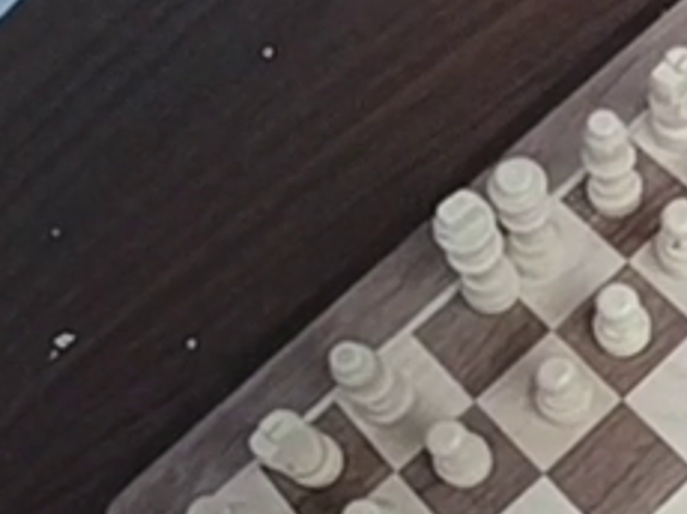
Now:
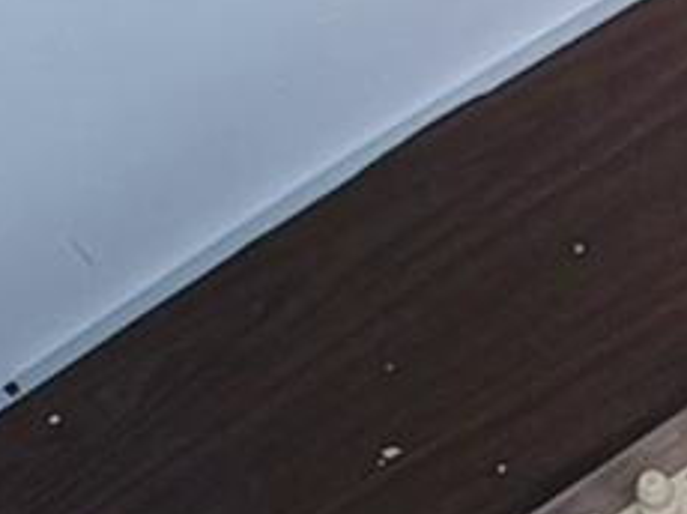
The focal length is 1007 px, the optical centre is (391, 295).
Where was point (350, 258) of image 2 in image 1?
[8, 106]
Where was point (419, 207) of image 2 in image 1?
[82, 32]
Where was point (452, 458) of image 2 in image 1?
[133, 338]
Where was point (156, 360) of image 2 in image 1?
out of view
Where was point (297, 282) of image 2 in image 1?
out of view
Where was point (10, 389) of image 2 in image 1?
out of view
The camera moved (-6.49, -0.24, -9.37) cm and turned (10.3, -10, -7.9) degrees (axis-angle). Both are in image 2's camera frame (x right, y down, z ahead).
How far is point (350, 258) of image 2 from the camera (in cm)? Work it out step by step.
In image 1: (8, 106)
Lens distortion: too large to triangulate
Depth by eye ~ 55.1 cm
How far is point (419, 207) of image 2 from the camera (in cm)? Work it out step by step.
In image 1: (82, 32)
Lens distortion: too large to triangulate
Depth by eye ~ 55.6 cm
